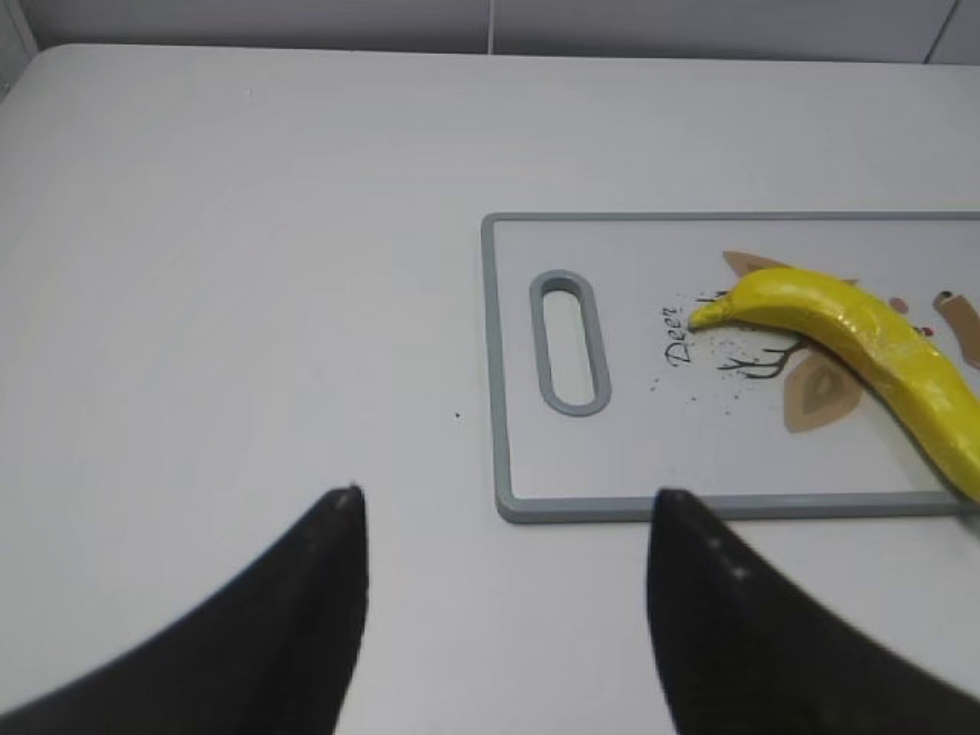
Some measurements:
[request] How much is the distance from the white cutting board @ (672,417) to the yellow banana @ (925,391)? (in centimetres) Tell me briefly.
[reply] About 12.8 cm.
